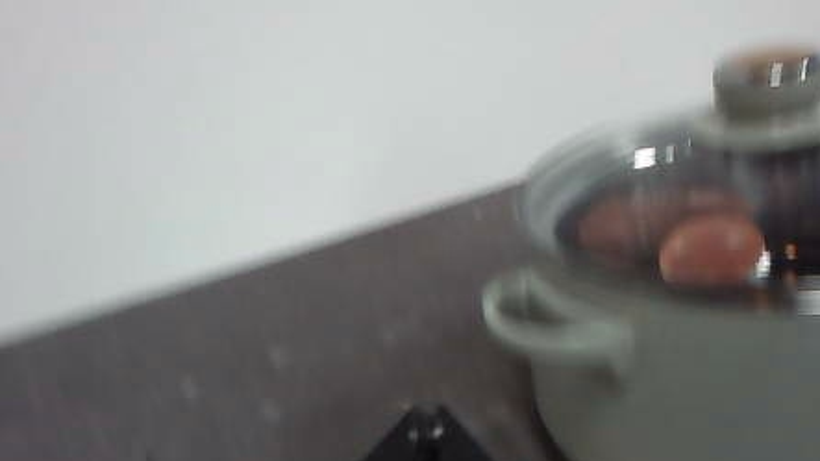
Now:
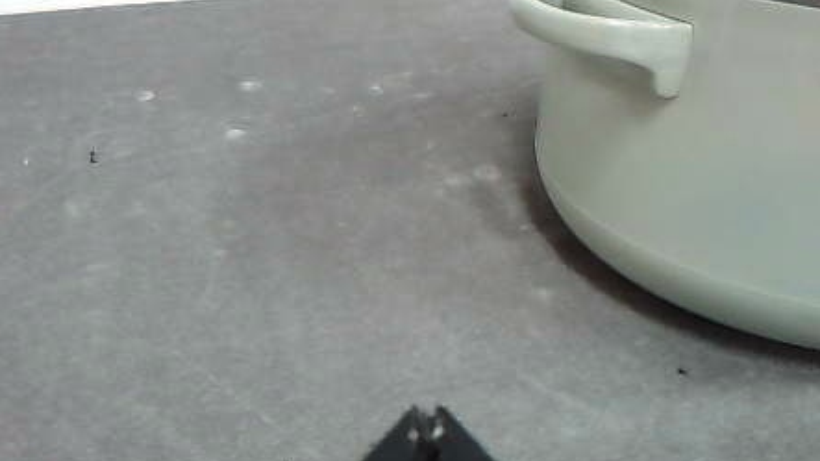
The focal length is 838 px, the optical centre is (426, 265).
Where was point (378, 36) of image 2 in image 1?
[382, 281]
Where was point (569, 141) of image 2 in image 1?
[559, 405]
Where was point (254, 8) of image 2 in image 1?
[269, 271]
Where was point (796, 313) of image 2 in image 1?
out of view
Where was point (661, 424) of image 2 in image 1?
out of view
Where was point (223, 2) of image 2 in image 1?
[241, 270]
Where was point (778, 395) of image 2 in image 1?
out of view
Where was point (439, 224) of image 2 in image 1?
out of view
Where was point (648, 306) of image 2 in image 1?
out of view
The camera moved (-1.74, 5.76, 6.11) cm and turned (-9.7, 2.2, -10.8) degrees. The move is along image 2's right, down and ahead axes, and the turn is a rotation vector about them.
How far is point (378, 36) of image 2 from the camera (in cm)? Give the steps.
Same point in image 1: (382, 281)
Lens distortion: small
Without the rotation = (382, 281) rotated by (9.7, -2.2, 10.8) degrees = (360, 127)
Shift in y = 127 - 36 = 91 px
Pixels from centre = 127 - 265 = -138 px
Depth = (focal length * move down - pixels from centre * move ahead) / shift = (838 * 5.76 - (-138) * 6.11) / 91 = (4826.88 - (-843.18)) / 91 = 5670.06 / 91 = 62.3 cm
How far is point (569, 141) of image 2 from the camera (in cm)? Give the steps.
Same point in image 1: (559, 405)
Lens distortion: small
Without the rotation = (559, 405) rotated by (9.7, -2.2, 10.8) degrees = (510, 281)
Shift in y = 281 - 141 = 140 px
Pixels from centre = 281 - 265 = 16 px
Depth = (focal length * move down - pixels from centre * move ahead) / shift = (838 * 5.76 - 16 * 6.11) / 140 = (4826.88 - 97.76) / 140 = 4729.12 / 140 = 33.8 cm
